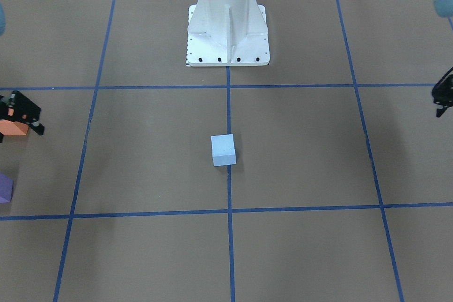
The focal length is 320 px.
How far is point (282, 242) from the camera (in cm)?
80.5
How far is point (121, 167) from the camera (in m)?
0.871
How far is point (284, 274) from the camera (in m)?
0.775
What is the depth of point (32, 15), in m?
1.072
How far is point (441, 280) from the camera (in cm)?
78.3
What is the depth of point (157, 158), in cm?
88.4
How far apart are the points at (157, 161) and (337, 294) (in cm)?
57.3
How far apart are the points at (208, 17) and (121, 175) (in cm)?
54.2
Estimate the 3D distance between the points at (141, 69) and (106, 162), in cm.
32.6
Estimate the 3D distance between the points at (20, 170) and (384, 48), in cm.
115.7
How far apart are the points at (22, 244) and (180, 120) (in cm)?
50.2
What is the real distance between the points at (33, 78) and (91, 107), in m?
0.217
